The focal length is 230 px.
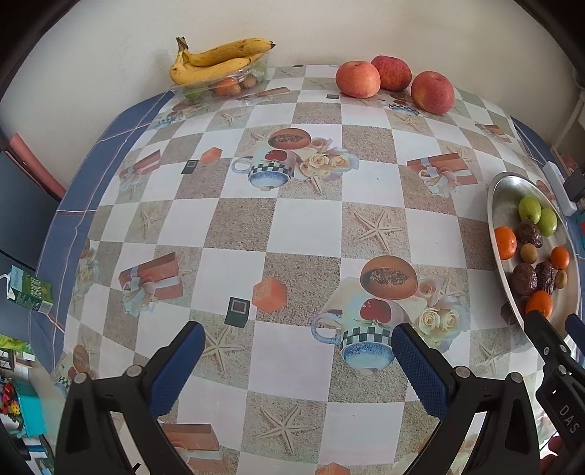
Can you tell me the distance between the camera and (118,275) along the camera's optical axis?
8.24 inches

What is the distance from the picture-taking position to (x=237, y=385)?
6.32 inches

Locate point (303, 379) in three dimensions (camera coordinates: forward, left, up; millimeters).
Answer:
(158, -6, -97)

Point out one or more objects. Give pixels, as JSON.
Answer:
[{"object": "green carton", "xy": [31, 288]}]

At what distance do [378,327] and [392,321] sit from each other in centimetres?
1.3

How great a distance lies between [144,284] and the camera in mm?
202

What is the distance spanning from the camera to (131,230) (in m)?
0.230

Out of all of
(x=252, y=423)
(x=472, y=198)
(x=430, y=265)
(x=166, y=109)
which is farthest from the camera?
(x=166, y=109)

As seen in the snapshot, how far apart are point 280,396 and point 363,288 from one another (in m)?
0.112

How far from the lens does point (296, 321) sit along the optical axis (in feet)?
0.575

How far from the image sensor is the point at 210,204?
0.751 feet

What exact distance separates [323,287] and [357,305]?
0.032 m

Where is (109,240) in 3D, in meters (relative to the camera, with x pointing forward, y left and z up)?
(0.231, 0.258, 0.023)

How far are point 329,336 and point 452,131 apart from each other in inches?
13.14

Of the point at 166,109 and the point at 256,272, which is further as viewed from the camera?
the point at 166,109

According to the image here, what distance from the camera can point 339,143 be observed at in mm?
242

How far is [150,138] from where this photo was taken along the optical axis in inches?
11.98

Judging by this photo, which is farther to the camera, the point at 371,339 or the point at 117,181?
the point at 117,181
